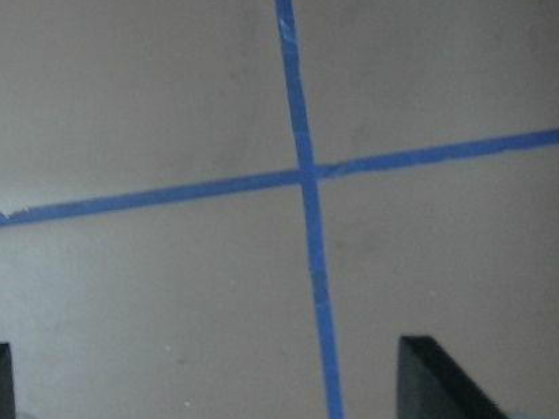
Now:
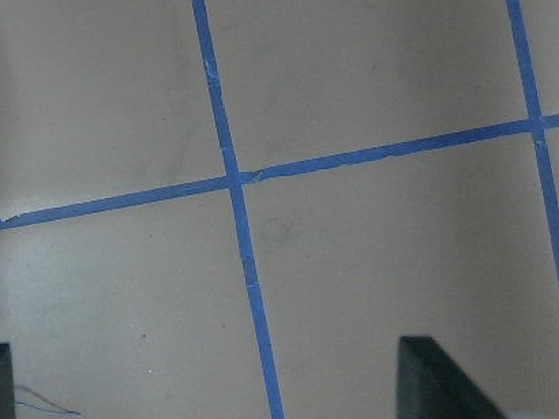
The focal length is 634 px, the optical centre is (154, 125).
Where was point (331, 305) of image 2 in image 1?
[419, 332]
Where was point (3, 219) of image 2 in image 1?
[6, 213]
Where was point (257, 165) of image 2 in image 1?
[338, 157]
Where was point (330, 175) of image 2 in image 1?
[430, 172]
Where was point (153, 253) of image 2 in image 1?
[199, 262]
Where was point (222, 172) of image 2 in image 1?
[294, 164]
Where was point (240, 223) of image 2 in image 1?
[312, 228]
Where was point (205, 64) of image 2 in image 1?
[278, 23]
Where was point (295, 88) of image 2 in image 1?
[393, 58]
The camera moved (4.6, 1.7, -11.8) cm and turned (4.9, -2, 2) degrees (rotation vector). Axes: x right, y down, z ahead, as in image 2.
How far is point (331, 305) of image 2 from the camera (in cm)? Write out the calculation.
In image 1: (419, 332)
Lens distortion: small
With the camera's turn undone = (419, 332) rotated by (-4.9, 2, -2) degrees = (463, 387)
Disparity in x = 463 - 331 = 132 px
Pixels from centre = 463 - 154 = 309 px
Depth = (focal length × move right - pixels from centre × move ahead) / disparity = (634 × 4.6 - 309 × (-11.8)) / 132 = (2916.4 - (-3646.2)) / 132 = 6562.6 / 132 = 49.7 cm
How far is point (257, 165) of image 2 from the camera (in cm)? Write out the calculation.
In image 1: (338, 157)
Lens distortion: small
With the camera's turn undone = (338, 157) rotated by (-4.9, 2, -2) degrees = (366, 205)
Disparity in x = 366 - 257 = 109 px
Pixels from centre = 366 - 154 = 212 px
Depth = (focal length × move right - pixels from centre × move ahead) / disparity = (634 × 4.6 - 212 × (-11.8)) / 109 = (2916.4 - (-2501.6)) / 109 = 5418 / 109 = 49.7 cm
